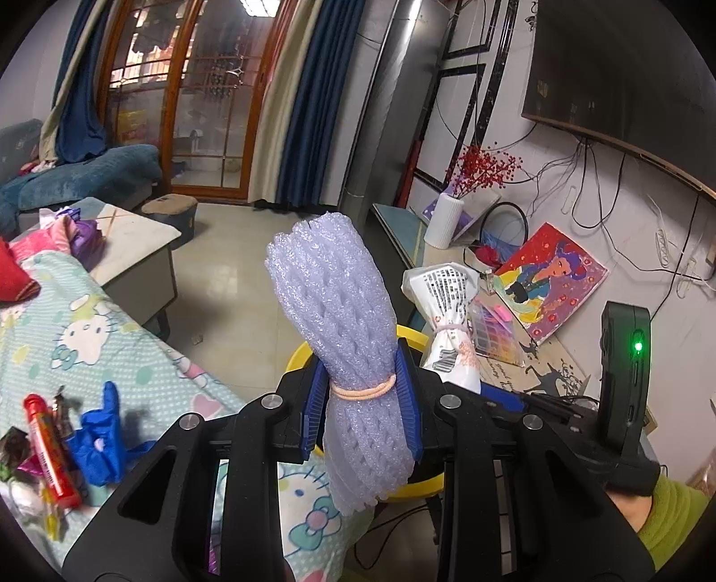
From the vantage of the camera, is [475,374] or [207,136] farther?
[207,136]

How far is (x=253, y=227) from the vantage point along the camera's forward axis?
1722 millimetres

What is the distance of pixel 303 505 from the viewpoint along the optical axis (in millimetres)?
149

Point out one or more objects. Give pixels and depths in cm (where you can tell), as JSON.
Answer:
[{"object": "red tube", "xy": [47, 448]}, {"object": "bag", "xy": [448, 309], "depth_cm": 24.3}, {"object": "cartoon-cat sheet", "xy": [90, 331]}, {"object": "bin", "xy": [298, 356], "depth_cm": 33.8}, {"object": "blue glove", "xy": [101, 439]}, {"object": "painting", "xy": [551, 282], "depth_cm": 65.5}]

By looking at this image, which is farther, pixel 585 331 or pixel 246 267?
pixel 246 267

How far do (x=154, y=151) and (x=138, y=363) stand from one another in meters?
2.194

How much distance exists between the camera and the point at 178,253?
1278 mm

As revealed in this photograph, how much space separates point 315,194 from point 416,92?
1034mm

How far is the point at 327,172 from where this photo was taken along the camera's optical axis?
6.399 ft

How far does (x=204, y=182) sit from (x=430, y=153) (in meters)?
1.836

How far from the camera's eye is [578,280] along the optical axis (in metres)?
0.584

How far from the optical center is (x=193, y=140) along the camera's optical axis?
1764 mm

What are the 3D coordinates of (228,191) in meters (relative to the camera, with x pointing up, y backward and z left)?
(0.768, -1.987, 1.062)

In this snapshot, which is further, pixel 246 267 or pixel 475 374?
pixel 246 267

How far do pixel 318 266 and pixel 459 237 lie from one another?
109.7 centimetres

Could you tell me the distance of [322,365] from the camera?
0.321ft

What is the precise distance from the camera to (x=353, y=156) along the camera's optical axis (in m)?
1.608

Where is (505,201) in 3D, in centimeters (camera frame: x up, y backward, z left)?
(32.4, -92.6, -57.3)
